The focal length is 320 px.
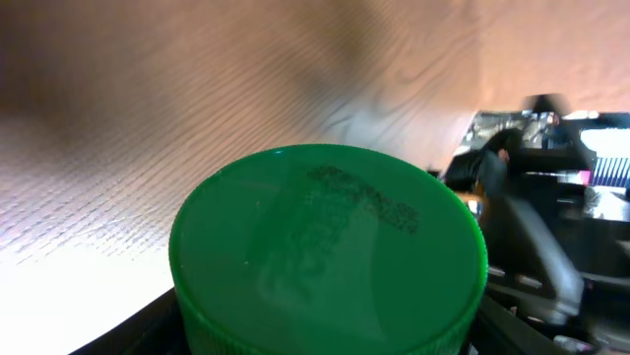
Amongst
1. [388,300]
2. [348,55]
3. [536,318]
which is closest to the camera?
[388,300]

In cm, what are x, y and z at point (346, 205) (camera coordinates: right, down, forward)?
(0.7, 0.7, 7.8)

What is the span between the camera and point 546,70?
66.4cm

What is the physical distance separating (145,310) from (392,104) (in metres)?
0.411

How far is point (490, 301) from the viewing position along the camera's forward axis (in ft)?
0.245

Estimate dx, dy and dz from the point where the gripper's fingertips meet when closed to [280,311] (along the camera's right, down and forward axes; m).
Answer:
(-0.006, -0.009, -0.036)

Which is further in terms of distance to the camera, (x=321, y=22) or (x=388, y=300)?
(x=321, y=22)

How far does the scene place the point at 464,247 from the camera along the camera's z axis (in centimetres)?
7.0

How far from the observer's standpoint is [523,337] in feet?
0.195

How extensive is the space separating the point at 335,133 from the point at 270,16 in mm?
132

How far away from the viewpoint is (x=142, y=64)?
0.185m

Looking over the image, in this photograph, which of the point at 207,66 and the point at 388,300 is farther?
the point at 207,66

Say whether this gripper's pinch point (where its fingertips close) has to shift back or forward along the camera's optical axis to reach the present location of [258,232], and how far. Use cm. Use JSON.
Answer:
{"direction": "back", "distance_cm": 2.4}

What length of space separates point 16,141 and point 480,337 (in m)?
0.199

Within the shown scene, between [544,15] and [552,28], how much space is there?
3.0 cm

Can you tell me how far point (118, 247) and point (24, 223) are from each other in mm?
46

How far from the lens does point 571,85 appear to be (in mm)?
658

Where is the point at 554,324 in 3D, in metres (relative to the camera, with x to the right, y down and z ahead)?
(0.143, 0.088, 0.190)

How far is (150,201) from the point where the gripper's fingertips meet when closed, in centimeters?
14.7

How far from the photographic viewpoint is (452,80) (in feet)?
2.007

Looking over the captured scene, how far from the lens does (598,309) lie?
0.183 metres

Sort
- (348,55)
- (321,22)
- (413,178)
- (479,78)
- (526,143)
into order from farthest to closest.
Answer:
(479,78)
(348,55)
(321,22)
(526,143)
(413,178)

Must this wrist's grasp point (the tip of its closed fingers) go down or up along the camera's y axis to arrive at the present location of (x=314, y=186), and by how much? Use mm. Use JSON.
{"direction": "up", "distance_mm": 32}

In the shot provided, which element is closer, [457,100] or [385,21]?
[385,21]

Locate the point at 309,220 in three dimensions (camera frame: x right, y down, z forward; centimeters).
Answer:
(-0.2, 1.0, 7.4)

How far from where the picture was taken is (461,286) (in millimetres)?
63

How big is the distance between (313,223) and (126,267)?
17.0 cm
